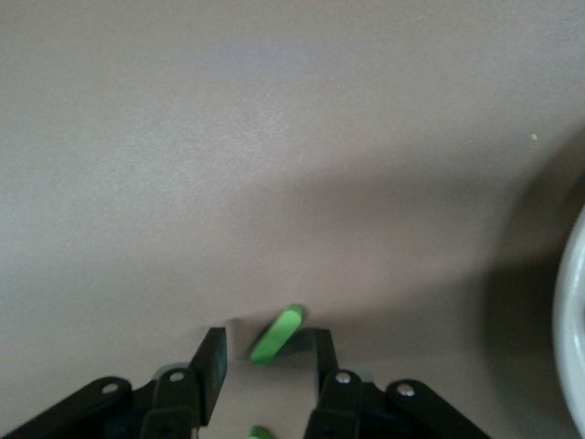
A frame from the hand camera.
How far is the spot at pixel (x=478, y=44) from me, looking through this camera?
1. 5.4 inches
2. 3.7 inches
1
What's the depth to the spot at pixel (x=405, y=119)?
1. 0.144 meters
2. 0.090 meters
1
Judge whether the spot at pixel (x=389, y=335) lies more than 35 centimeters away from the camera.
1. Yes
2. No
2
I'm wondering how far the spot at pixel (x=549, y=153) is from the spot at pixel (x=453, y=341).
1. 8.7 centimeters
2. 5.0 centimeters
1
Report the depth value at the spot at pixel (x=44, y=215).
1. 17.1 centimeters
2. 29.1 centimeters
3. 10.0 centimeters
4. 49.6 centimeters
1
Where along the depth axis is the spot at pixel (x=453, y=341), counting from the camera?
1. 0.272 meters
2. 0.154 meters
2
